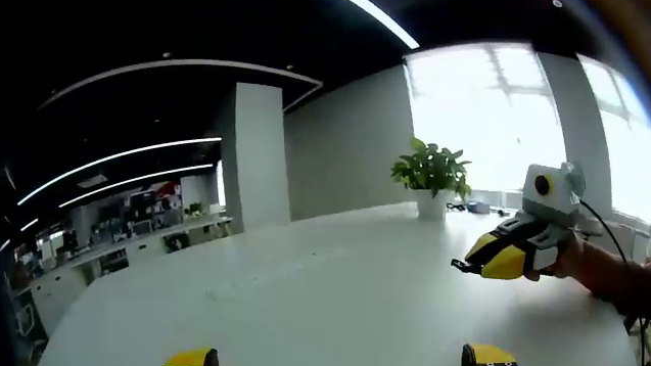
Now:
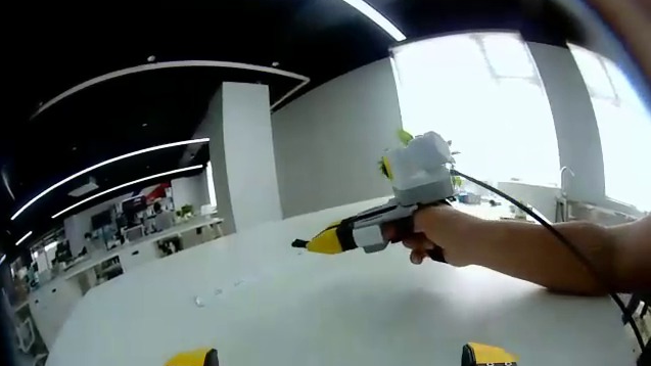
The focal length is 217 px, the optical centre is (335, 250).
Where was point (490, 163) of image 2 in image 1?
[499, 173]
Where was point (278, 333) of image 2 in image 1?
[285, 331]
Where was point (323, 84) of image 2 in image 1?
[336, 89]
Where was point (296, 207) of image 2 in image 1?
[306, 210]
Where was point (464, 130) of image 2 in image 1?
[475, 140]
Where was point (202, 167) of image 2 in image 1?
[212, 166]
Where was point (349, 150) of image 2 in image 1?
[359, 156]
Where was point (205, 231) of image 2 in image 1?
[213, 230]
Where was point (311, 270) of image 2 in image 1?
[319, 272]
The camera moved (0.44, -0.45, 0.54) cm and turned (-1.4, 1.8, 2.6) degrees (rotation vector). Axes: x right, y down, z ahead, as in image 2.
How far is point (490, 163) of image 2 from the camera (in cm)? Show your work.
In image 1: (499, 173)
Lens distortion: too large to triangulate
Depth ≈ 163.7 cm
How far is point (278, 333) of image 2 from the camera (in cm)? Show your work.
In image 1: (285, 331)
Lens distortion: too large to triangulate
Depth ≈ 21.9 cm
